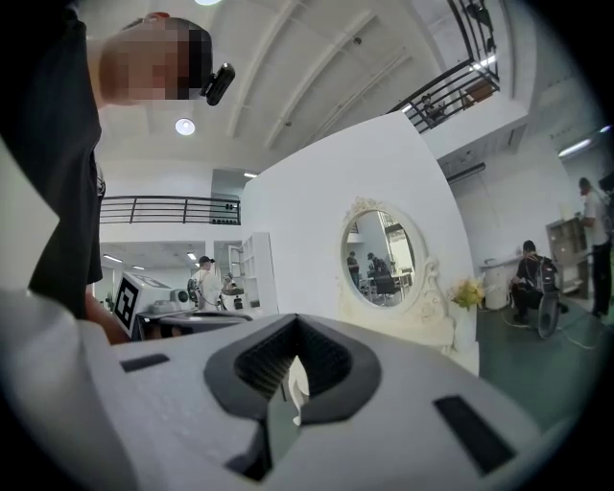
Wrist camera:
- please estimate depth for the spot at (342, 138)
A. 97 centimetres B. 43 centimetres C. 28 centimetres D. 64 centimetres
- A
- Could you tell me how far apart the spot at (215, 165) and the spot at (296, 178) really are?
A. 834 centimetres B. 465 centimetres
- B
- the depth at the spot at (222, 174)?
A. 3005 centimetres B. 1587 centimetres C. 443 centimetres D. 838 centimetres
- C
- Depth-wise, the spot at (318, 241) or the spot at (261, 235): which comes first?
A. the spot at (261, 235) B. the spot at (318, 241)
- B
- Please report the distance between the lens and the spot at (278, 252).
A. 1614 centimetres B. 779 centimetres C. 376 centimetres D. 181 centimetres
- D
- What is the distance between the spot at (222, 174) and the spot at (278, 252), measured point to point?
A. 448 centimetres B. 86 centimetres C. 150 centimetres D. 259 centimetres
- A
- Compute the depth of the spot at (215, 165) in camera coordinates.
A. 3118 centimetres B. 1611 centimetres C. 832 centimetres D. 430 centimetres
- D
